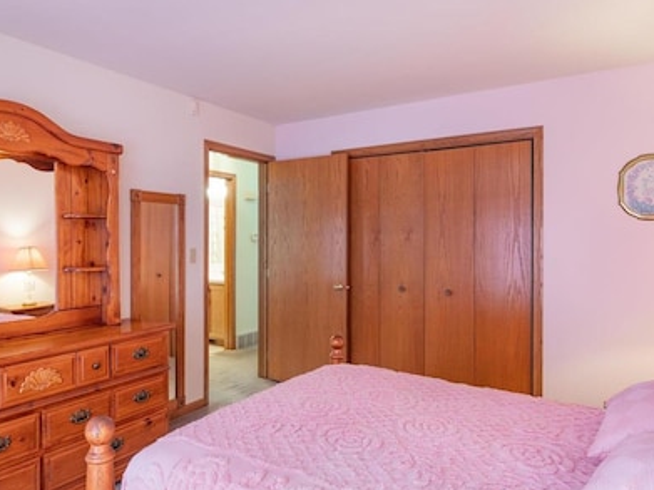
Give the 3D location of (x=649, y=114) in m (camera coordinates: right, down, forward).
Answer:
(1.94, -0.79, 3.03)

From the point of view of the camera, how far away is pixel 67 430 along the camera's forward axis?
7.26 ft

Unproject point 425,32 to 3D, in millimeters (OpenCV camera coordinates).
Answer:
(497, -1096, 2474)

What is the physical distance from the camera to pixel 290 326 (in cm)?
425

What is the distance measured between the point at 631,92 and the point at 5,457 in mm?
3929

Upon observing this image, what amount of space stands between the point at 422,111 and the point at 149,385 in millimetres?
2791

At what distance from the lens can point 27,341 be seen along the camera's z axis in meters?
2.24

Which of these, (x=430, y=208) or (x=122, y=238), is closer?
(x=122, y=238)

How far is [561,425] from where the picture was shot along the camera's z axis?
67.1 inches

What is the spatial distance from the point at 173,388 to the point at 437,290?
2112mm

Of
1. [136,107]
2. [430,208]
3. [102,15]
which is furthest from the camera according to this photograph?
[430,208]

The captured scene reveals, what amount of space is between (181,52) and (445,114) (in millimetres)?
2017

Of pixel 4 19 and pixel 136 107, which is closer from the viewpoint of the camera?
pixel 4 19

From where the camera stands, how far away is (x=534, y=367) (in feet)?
11.1

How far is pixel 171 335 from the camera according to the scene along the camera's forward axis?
339cm

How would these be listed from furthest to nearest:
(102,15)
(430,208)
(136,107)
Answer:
(430,208) > (136,107) > (102,15)

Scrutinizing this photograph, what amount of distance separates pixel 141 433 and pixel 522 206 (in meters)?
2.86

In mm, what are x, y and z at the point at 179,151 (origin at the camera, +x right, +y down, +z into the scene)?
(-1105, -697, 3427)

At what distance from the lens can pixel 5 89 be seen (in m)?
2.38

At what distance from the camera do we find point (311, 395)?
192 centimetres

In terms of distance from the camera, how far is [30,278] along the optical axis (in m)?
2.46

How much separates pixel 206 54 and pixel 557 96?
2.32 m

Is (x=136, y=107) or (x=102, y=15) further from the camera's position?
(x=136, y=107)
